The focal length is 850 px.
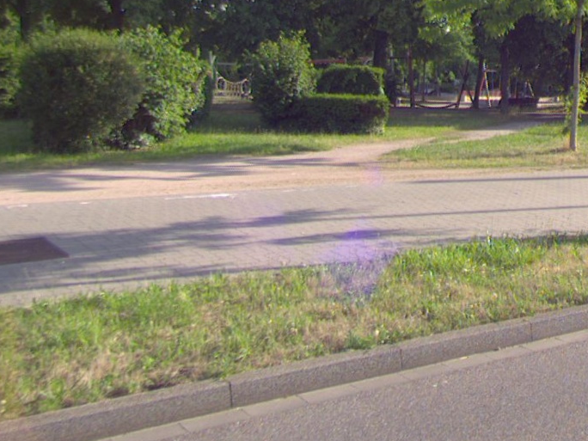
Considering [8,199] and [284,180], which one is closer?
[8,199]

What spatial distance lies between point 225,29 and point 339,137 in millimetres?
12510

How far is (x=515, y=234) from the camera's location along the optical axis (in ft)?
25.6

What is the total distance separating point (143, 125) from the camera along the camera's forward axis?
18.4 meters

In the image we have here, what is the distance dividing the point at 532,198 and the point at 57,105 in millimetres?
8768

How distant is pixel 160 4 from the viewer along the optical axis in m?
31.2

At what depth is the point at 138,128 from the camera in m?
18.0

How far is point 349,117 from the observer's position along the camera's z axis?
2240 centimetres

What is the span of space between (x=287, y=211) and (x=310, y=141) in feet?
28.7

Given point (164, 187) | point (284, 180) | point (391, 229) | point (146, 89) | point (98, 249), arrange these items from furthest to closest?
point (146, 89), point (284, 180), point (164, 187), point (391, 229), point (98, 249)

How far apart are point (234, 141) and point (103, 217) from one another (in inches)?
338

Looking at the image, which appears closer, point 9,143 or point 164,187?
point 164,187

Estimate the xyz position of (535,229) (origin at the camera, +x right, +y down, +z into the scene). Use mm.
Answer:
(2304, 121, 8014)

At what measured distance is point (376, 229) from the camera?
27.2ft

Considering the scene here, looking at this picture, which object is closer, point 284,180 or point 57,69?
point 284,180

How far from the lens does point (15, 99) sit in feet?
51.8

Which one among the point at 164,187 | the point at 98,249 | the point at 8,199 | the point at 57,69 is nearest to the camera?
the point at 98,249

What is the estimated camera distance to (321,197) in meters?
10.2

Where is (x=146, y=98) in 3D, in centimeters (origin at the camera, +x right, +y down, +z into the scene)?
(-274, -228, 1726)

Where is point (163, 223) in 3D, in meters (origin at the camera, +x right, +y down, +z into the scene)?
(-1.17, 0.01, 8.60)

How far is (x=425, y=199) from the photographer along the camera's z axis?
33.1 ft

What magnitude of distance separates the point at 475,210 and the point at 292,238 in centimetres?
250

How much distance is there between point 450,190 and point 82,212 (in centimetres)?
431
